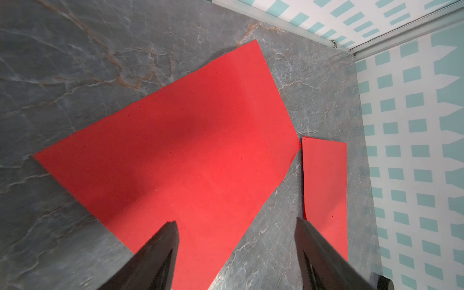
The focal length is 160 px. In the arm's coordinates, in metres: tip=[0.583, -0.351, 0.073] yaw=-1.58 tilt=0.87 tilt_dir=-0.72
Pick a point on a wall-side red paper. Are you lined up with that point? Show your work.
Wall-side red paper: pixel (189, 158)
Where the gripper would land if lowered vertically: (196, 213)
Gap right in the image ≈ -0.008 m
Gap up in the image ≈ 0.042 m
Image right, in the arm's axes = (cos(yaw), sin(yaw)) = (cos(-1.58), sin(-1.58)) = (-0.009, -1.000)
Image up, in the arm's axes = (-sin(yaw), cos(yaw)) = (1.000, -0.009)
Move = gap right × image right + gap up × image up = -0.008 × (-0.009, -1.000) + 0.042 × (1.000, -0.009) = (0.042, 0.008) m
New position = tip + move = (0.583, -0.351) + (0.042, 0.008) = (0.625, -0.343) m
Distance to move = √(0.042² + 0.008²) = 0.043 m
Lined up (within 0.02 m)? 0.043 ≥ 0.02, so no
